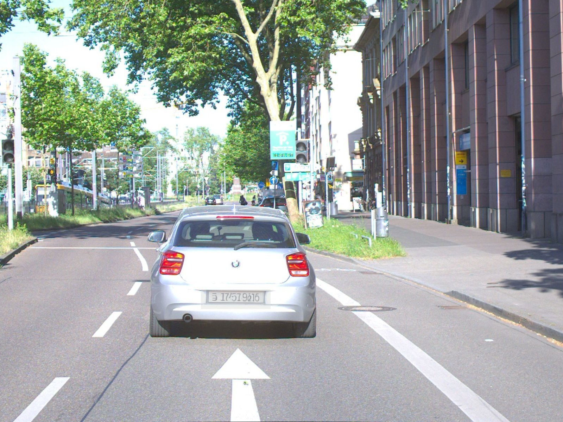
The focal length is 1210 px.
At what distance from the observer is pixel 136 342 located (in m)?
12.4

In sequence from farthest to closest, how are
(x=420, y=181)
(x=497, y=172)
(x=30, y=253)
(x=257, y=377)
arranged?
(x=420, y=181)
(x=497, y=172)
(x=30, y=253)
(x=257, y=377)

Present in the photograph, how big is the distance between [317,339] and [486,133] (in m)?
31.6

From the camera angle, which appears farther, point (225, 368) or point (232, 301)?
point (232, 301)

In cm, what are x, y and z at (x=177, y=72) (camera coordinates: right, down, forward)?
(-511, -676, 5936)

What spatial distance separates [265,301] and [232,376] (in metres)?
1.77

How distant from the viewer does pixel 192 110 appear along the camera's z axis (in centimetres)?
7199

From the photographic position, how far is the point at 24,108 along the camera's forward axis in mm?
58130

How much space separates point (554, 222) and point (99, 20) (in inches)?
840

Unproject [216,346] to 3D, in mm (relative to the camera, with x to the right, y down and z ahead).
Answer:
(-659, 1371, 12255)

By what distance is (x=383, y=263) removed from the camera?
27.0m

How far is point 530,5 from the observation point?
34137 mm

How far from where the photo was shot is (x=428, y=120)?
6366 centimetres

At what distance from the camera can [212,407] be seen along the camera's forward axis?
28.5 feet

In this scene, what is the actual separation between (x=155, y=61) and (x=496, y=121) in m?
21.3

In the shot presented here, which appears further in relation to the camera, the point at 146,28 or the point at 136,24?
the point at 146,28

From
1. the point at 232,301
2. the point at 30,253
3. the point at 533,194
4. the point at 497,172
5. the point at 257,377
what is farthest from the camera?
the point at 497,172

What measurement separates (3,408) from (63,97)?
4966cm

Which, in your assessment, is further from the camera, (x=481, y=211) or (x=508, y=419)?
(x=481, y=211)

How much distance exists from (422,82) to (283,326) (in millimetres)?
52868

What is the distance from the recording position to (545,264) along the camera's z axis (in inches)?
954

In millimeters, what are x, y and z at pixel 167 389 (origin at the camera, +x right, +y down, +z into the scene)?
(-899, 1397, 9494)

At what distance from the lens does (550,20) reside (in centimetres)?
3372
